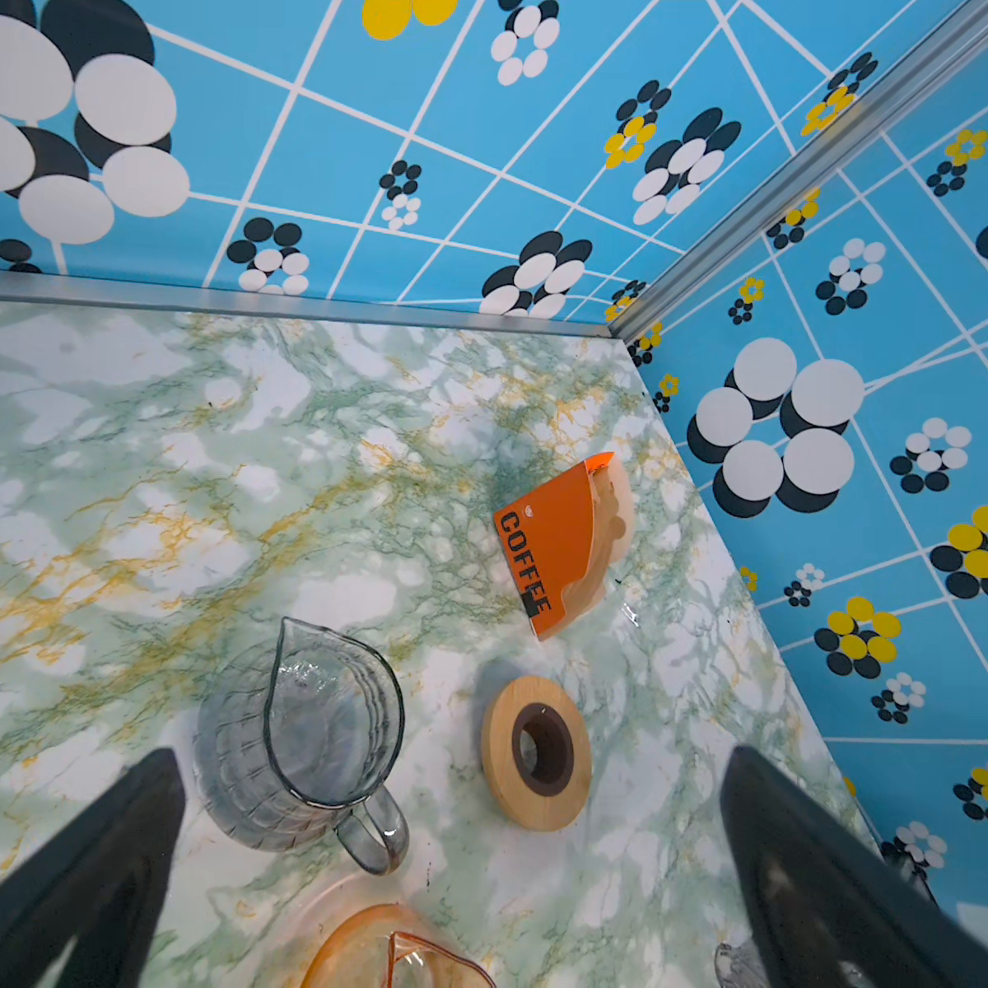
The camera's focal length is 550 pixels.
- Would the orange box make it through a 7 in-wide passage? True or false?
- True.
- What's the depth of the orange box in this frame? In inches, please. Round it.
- ~18 in.
